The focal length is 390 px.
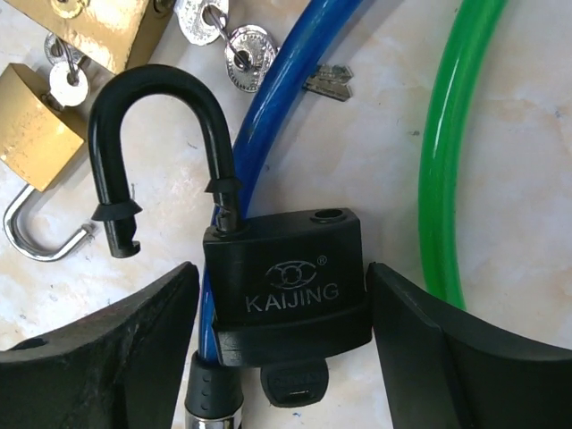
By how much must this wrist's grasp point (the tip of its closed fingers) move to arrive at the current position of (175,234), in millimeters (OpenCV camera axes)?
(-45, -13, 11)

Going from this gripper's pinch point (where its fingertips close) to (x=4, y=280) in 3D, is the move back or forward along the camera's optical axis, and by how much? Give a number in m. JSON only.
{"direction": "forward", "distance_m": 0.032}

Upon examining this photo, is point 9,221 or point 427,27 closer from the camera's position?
point 427,27

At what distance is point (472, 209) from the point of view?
0.139m

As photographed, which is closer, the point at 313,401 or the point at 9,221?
the point at 313,401

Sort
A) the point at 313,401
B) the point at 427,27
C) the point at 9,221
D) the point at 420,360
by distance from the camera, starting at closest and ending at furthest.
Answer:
the point at 420,360
the point at 427,27
the point at 313,401
the point at 9,221

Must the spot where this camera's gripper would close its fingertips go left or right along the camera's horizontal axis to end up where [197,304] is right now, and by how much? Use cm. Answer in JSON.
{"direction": "left", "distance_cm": 3.4}

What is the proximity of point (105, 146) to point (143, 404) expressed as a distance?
0.066 metres

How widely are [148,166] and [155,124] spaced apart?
0.66 inches

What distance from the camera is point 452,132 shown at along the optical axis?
127 millimetres

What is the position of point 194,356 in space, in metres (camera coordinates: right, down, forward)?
(-0.038, 0.059, 0.160)

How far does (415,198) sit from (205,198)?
80 millimetres

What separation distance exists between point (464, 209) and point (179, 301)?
10.5 centimetres

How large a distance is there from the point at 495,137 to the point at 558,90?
2.3cm

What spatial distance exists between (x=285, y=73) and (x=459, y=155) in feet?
0.217

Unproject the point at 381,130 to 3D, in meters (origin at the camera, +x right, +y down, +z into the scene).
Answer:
(0.034, -0.030, 0.136)

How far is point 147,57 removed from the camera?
13.6 centimetres

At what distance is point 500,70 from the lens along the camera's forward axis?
12.4cm

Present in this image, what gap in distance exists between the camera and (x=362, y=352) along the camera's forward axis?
16.4cm

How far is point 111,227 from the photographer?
10.8 centimetres

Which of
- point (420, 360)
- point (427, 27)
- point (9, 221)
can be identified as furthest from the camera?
point (9, 221)

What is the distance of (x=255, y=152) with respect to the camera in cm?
13.5

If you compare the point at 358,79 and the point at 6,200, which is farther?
the point at 6,200

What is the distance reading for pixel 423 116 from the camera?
13.2 centimetres

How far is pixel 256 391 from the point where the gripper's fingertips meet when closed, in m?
0.069

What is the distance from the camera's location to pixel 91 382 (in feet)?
0.229

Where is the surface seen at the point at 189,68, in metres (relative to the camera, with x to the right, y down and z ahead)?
(-0.035, -0.052, 0.139)
